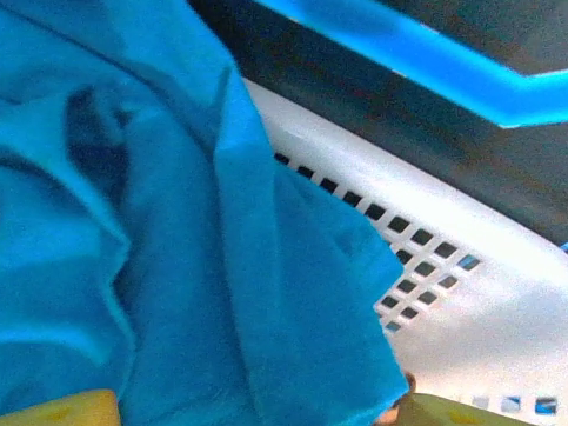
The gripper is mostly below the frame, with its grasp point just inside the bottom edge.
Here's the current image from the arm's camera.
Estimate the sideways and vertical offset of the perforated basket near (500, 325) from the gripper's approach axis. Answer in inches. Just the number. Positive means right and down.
3.6, 1.2
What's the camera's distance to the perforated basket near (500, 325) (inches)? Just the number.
6.8
